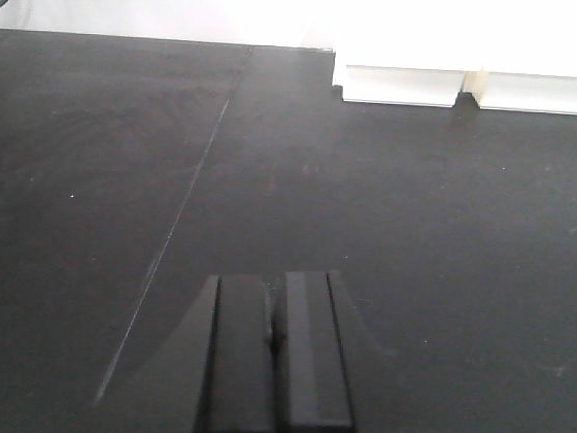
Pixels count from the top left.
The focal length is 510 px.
Compute the depth difference, pixel (179, 181) minus pixel (57, 266). In cm, please. Return JSON. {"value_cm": 9.3}
Does pixel (422, 227) or pixel (385, 399) sit farther from the camera? Return JSON. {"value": "pixel (422, 227)"}
What's the 3D distance pixel (422, 227) to pixel (57, 266)? In cm, please. Return JSON. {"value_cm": 26.9}
distance from camera to pixel (237, 210)? In cm, please. Return JSON. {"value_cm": 40.8}
Is pixel (240, 34) more remote from the camera than pixel (215, 135)? Return JSON. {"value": true}
What's the distance between pixel (237, 210) and pixel (179, 181)? In cm, please. Return JSON. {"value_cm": 6.7}
